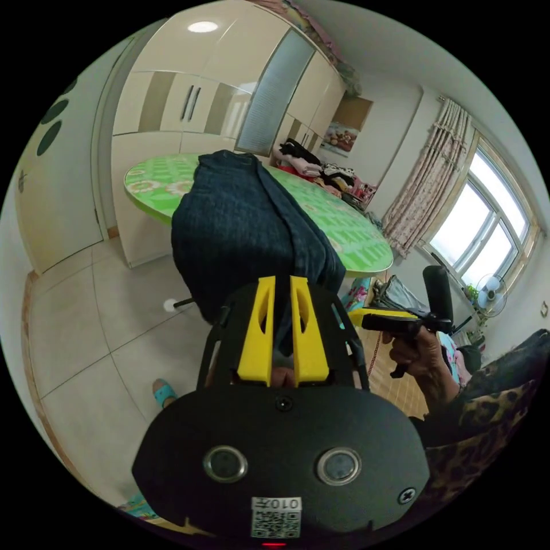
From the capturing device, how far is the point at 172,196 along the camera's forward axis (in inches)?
10.57

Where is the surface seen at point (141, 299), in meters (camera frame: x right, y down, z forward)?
(-0.930, 0.126, 0.871)

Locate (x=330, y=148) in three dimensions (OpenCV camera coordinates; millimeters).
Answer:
(829, -2057, 1901)

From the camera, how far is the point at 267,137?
3.734 feet

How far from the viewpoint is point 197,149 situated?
2.593ft

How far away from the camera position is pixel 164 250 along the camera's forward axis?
112.7 cm

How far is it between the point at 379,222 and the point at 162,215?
2.388m

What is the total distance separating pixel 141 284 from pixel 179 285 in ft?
0.986

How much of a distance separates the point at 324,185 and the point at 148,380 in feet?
8.136

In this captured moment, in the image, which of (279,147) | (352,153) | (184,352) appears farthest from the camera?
(352,153)

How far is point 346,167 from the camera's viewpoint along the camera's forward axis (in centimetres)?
195.2

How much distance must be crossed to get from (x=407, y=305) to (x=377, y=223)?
1440 millimetres

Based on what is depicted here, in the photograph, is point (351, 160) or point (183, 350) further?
point (351, 160)

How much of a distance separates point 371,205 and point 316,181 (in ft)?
2.981

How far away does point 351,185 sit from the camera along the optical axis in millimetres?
1781

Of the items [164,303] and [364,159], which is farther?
[364,159]

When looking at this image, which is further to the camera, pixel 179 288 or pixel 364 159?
pixel 364 159

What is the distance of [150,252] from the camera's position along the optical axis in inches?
39.97

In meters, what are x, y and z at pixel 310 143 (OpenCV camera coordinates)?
(0.439, -1.803, 1.624)

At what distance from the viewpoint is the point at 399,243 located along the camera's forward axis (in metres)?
1.839

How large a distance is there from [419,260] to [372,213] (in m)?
1.048

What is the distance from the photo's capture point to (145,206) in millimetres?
220

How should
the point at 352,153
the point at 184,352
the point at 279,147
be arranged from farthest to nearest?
the point at 352,153, the point at 279,147, the point at 184,352
